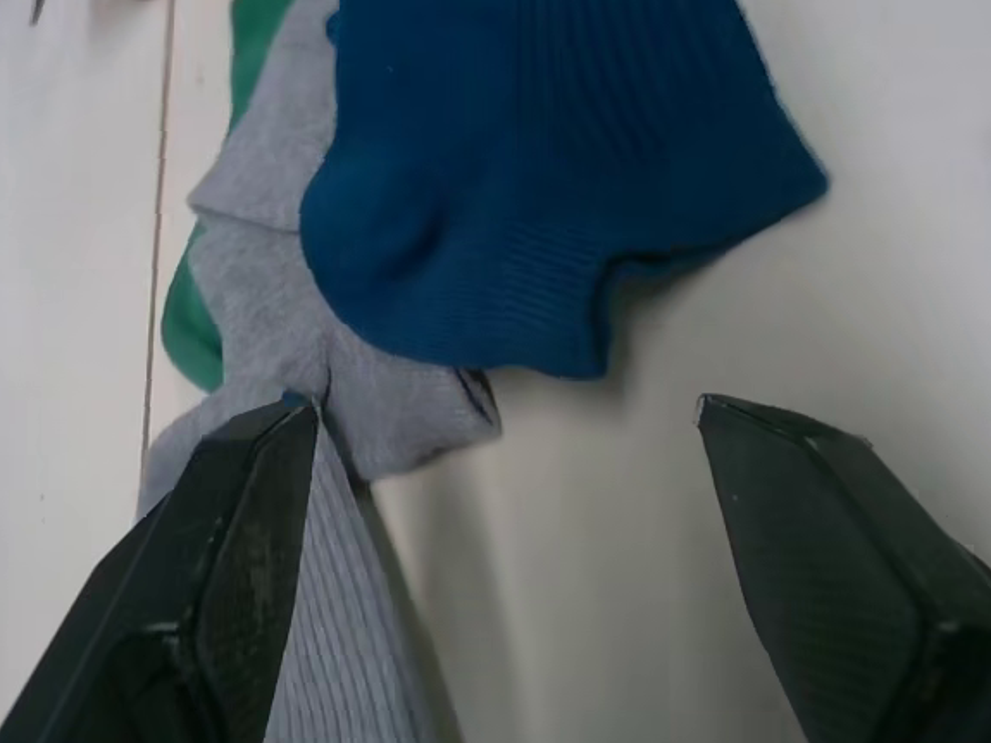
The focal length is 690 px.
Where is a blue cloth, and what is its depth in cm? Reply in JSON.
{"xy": [562, 119], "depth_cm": 12.1}
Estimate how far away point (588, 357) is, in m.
0.112
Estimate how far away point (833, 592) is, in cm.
6.6
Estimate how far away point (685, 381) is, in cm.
11.6
